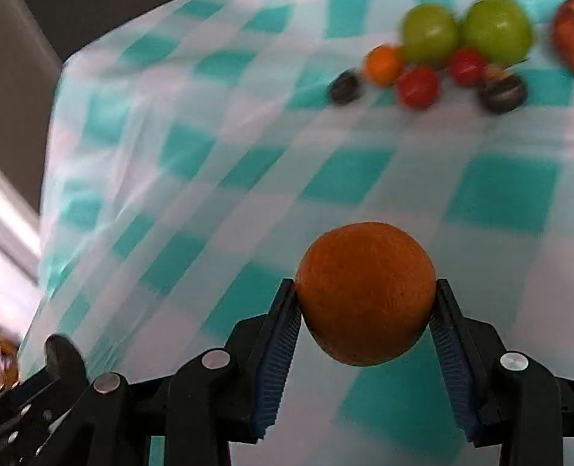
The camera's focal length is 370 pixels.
Check which of pixel column 378, row 375 and pixel column 452, row 325 is farther from the camera. pixel column 378, row 375
Which one's nearer, pixel column 213, row 195 or the orange located at column 365, row 292? orange located at column 365, row 292
Please estimate how far the orange located at column 365, row 292 lies from pixel column 378, row 375. [cm] No need to be exact. Digits only. 7
